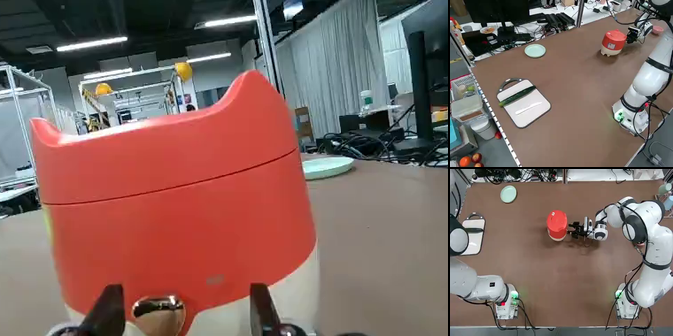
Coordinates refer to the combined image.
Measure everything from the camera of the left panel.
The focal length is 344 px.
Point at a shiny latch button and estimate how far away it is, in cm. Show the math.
Pixel: (158, 314)
Endpoints: (135, 324), (185, 317)
Size in the image = √((185 − 135)² + (324 − 317)²) = 50 px
Real size ≈ 2.5 cm
Distance = focal length × real size ÷ size in the image = 344 × 2.5 ÷ 50 = 17.2 cm
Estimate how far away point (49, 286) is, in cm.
47.4
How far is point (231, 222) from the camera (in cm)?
16.8
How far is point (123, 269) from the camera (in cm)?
16.9
